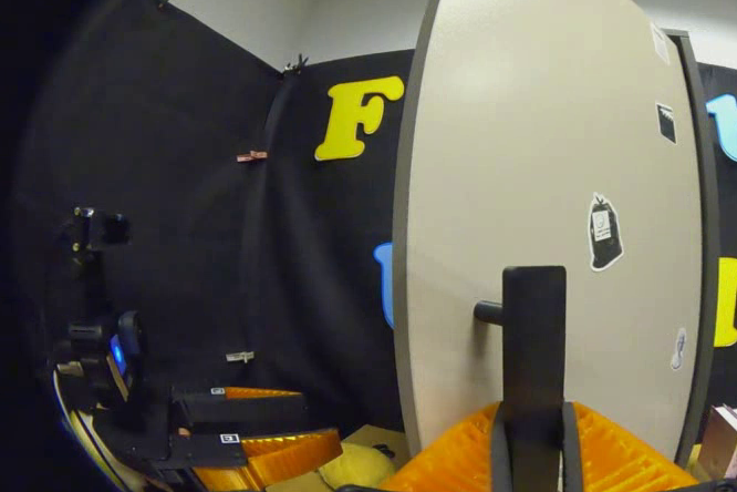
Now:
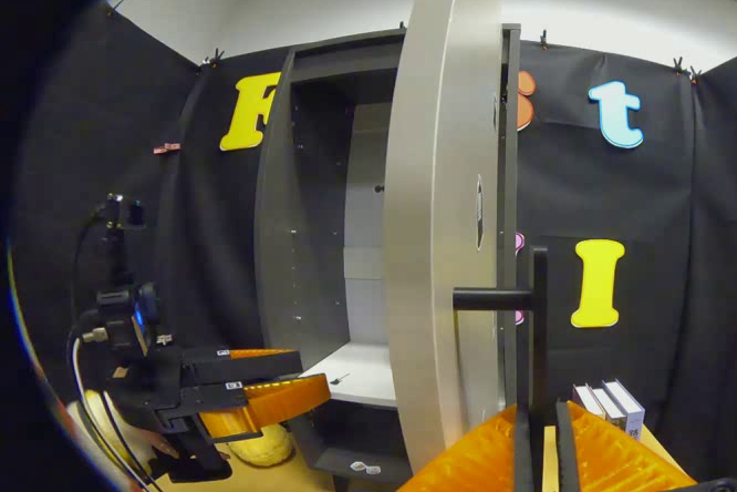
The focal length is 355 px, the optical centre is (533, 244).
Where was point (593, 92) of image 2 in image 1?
[709, 106]
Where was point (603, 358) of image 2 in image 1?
[722, 379]
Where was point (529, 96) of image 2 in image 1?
hidden
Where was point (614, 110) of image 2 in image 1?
[730, 124]
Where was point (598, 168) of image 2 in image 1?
[721, 184]
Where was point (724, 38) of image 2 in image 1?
out of view
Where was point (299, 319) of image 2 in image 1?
hidden
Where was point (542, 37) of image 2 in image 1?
hidden
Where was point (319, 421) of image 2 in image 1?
hidden
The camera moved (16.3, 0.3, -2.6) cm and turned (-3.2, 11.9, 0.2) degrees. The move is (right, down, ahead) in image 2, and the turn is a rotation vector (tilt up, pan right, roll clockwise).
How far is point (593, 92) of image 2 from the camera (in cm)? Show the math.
Same point in image 1: (709, 106)
Lens distortion: too large to triangulate
Depth ≈ 110.1 cm
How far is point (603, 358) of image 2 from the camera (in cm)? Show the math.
Same point in image 1: (722, 379)
Lens distortion: too large to triangulate
Depth ≈ 110.5 cm
